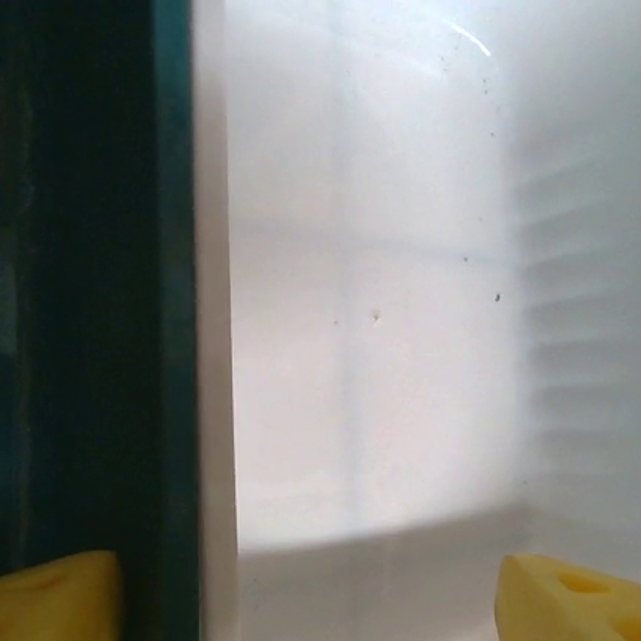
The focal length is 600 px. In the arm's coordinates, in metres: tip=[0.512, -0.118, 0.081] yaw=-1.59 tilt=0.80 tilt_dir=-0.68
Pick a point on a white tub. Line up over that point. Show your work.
White tub: at (483, 376)
Going straight down, the gripper lands at: (170, 533)
Gap right in the picture ≈ 0.111 m
Gap up in the picture ≈ 0.047 m
Picture right, in the arm's axes = (cos(yaw), sin(yaw)) = (cos(-1.59), sin(-1.59)) = (-0.019, -1.000)
Picture up, in the arm's axes = (-sin(yaw), cos(yaw)) = (1.000, -0.019)
Move = gap right · picture right + gap up · picture up = 0.111 · (-0.019, -1.000) + 0.047 · (1.000, -0.019) = (0.045, -0.112) m
Target = tip + move = (0.512, -0.118) + (0.045, -0.112) = (0.557, -0.230) m
Length of the move = √(0.045² + (-0.112)²) = 0.121 m
Already lined up (within 0.02 m)? 0.121 ≥ 0.02, so no
